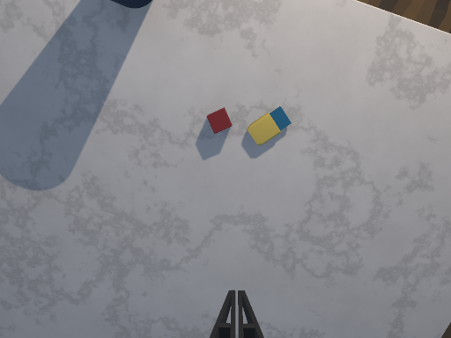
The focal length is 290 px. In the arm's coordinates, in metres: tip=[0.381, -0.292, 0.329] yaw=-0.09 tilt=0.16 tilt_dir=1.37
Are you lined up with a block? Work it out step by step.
Block: pixel (219, 121)
Spot straight below the gripper: (232, 164)
Error right in the picture: about -0.015 m
Error up in the picture: about 0.055 m
Picture right, in the arm's axes = (cos(yaw), sin(yaw)) = (cos(-0.09), sin(-0.09)) = (0.996, -0.090)
Picture up, in the arm's axes = (-sin(yaw), cos(yaw)) = (0.090, 0.996)
Move = error right * picture right + error up * picture up = -0.015 * (0.996, -0.090) + 0.055 * (0.090, 0.996) = (-0.010, 0.056) m
Goal = tip + move = (0.381, -0.292) + (-0.010, 0.056) = (0.371, -0.236) m
Distance to move = sqrt((-0.010)^2 + 0.056^2) = 0.057 m
Lined up (within 0.02 m)? 0.057 >= 0.02, so no
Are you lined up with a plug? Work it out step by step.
Plug: pixel (269, 126)
Spot straight below the gripper: (232, 164)
Error right in the picture: about 0.042 m
Error up in the picture: about 0.048 m
Picture right, in the arm's axes = (cos(yaw), sin(yaw)) = (cos(-0.09), sin(-0.09)) = (0.996, -0.090)
Picture up, in the arm's axes = (-sin(yaw), cos(yaw)) = (0.090, 0.996)
Move = error right * picture right + error up * picture up = 0.042 * (0.996, -0.090) + 0.048 * (0.090, 0.996) = (0.046, 0.044) m
Goal = tip + move = (0.381, -0.292) + (0.046, 0.044) = (0.427, -0.248) m
Distance to move = sqrt(0.046^2 + 0.044^2) = 0.064 m
Lined up (within 0.02 m)? 0.064 >= 0.02, so no
